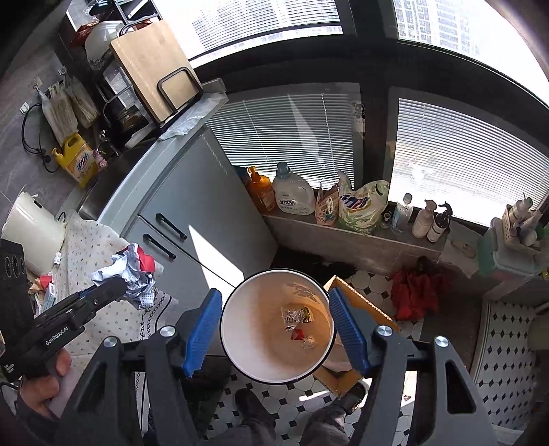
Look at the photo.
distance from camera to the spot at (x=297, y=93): 50.4 cm
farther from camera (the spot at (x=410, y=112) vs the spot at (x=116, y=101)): The spot at (x=116, y=101)
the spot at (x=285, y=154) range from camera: 74.6 cm
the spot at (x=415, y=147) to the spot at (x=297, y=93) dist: 37.9 cm
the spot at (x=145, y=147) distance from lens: 50.8 cm
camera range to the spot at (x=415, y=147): 47.8 cm
